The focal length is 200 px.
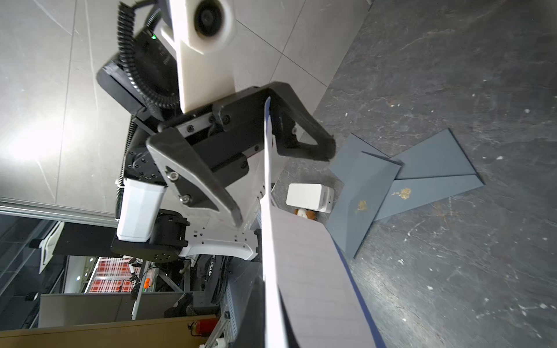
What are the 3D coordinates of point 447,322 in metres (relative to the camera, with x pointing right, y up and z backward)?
(0.279, -0.215, -0.303)

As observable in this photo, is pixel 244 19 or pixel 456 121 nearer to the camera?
pixel 456 121

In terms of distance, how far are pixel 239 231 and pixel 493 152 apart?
533 mm

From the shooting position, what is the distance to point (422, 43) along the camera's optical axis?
1.434ft

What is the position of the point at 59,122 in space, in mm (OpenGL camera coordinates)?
(-573, 133, -532)

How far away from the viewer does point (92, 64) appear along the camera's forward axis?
0.50m

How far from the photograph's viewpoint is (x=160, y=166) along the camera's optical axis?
0.14m

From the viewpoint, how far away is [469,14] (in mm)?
375

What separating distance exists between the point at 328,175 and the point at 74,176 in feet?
2.56

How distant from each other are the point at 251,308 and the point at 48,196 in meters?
0.86

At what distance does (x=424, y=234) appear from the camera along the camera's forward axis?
352mm

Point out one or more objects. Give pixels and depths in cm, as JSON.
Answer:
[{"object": "grey envelope", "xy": [388, 179], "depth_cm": 42.3}]

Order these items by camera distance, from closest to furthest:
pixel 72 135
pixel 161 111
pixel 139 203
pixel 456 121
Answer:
1. pixel 161 111
2. pixel 139 203
3. pixel 456 121
4. pixel 72 135

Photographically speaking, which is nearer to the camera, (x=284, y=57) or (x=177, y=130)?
(x=177, y=130)

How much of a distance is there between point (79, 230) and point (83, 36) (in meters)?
0.59

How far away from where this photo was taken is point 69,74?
0.49 metres

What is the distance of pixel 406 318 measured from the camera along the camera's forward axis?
0.35 metres

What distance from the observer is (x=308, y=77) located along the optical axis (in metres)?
0.70
